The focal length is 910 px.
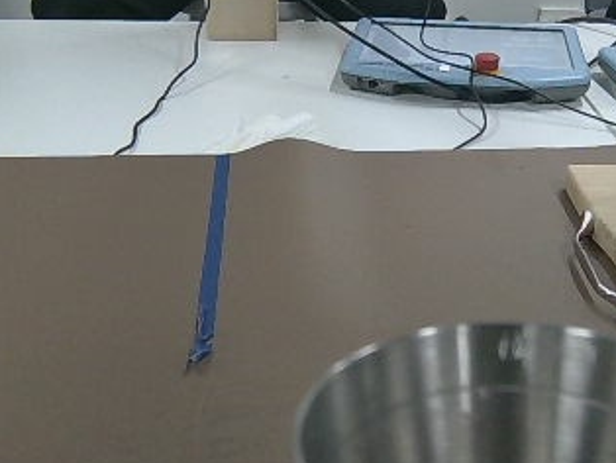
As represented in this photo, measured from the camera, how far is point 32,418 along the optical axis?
429 mm

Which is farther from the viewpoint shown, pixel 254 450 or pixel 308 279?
pixel 308 279

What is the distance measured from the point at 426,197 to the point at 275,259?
0.13m

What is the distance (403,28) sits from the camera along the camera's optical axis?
1193 millimetres

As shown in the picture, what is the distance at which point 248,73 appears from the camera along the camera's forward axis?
1.13 m

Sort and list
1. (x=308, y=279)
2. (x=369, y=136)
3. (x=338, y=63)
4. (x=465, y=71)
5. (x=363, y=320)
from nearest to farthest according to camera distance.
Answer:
(x=363, y=320) → (x=308, y=279) → (x=369, y=136) → (x=465, y=71) → (x=338, y=63)

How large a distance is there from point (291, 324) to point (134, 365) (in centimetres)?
8.1

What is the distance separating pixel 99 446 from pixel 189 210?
21.7 cm

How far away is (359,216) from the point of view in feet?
1.94

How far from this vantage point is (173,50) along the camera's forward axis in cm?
120.5

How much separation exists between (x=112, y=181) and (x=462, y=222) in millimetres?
239

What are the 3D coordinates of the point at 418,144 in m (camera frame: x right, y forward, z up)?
(0.115, 0.942, 0.091)

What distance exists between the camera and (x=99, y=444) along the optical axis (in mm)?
414

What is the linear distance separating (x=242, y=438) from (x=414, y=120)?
2.106 feet

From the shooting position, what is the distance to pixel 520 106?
1.03 meters

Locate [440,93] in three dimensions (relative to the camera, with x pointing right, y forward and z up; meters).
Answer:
(0.153, 1.043, 0.160)

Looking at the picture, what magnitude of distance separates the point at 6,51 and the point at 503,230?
82.8 centimetres

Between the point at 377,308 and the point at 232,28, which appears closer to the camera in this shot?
the point at 377,308

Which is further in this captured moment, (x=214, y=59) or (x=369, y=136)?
(x=214, y=59)

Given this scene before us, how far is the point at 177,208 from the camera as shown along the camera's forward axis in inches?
23.66

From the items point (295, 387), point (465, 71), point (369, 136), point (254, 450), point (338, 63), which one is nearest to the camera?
point (254, 450)

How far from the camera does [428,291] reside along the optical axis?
0.51 meters

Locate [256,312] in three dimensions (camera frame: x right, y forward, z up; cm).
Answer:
(-2.7, 49.7, -4.3)
